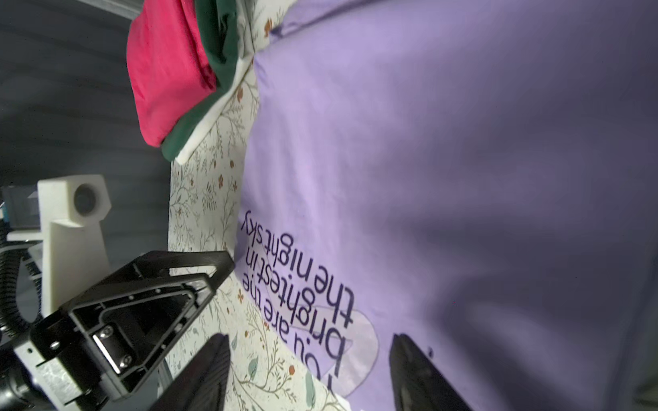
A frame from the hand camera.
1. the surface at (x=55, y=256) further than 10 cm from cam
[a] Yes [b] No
a
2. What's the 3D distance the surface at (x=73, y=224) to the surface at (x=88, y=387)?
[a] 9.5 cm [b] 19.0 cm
a
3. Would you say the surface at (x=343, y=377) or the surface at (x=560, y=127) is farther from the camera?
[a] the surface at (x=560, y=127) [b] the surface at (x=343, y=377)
b
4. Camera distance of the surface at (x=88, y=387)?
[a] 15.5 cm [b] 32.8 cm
a
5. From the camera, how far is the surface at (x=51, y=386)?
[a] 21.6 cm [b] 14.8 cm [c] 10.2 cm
b
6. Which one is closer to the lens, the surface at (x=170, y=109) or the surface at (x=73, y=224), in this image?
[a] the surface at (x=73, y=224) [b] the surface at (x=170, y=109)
a
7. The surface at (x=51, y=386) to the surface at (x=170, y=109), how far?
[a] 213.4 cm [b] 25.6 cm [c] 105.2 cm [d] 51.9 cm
b
